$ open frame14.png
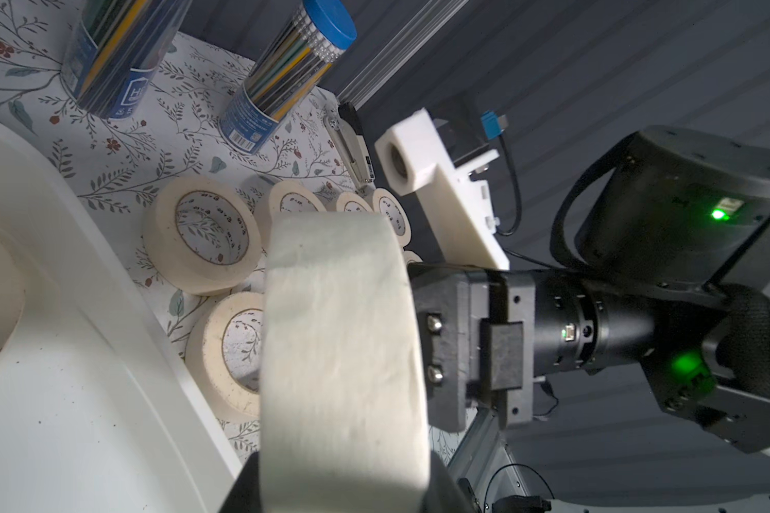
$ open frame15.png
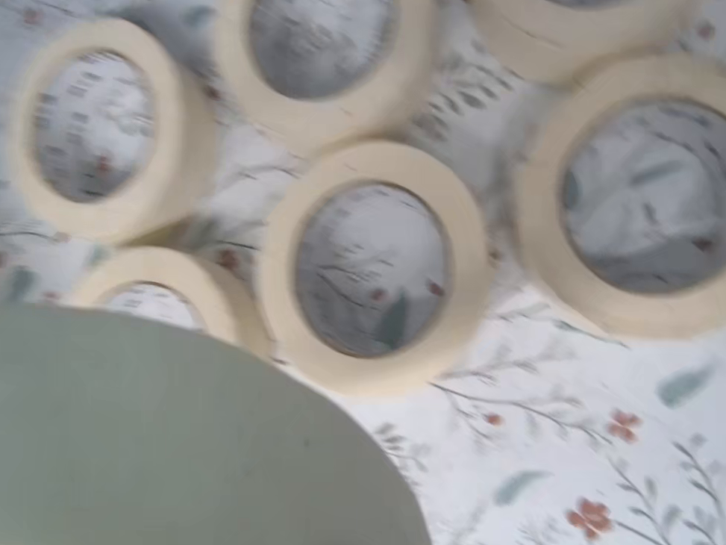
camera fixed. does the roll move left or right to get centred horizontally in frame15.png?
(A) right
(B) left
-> A
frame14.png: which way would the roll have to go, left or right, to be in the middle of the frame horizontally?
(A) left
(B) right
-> B
